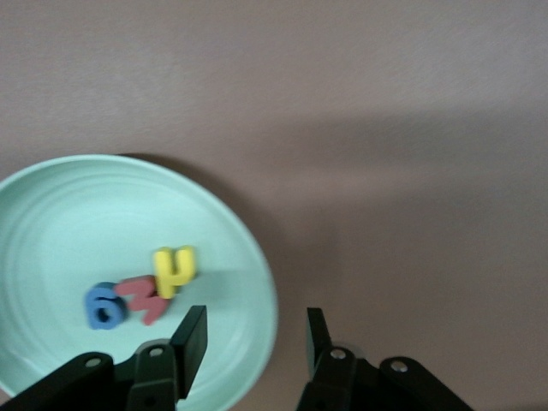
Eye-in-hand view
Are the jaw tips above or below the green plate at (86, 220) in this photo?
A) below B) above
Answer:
A)
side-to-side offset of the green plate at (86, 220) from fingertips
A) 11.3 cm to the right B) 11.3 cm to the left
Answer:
B)
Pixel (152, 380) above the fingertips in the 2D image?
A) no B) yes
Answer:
A)
